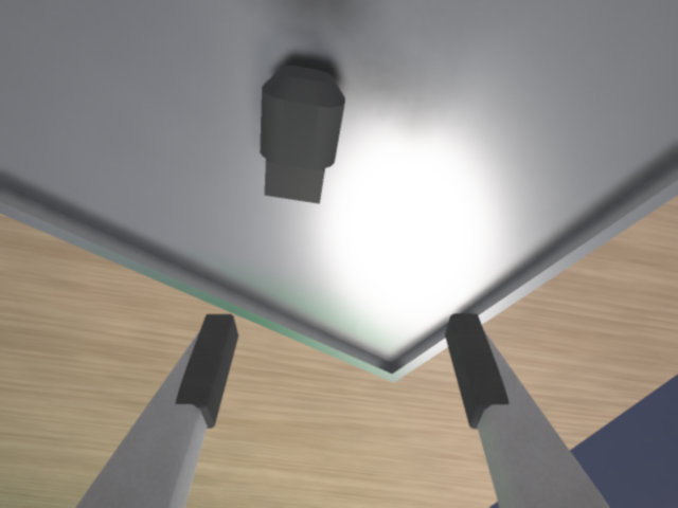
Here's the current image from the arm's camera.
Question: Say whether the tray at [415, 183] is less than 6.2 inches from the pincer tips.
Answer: yes

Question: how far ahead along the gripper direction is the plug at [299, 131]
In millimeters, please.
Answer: 41 millimeters

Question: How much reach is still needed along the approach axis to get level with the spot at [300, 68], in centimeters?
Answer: 5.4 centimeters

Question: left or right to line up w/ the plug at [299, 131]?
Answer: left

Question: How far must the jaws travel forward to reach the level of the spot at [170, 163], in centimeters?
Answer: 6.3 centimeters

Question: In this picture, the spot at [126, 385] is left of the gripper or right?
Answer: left

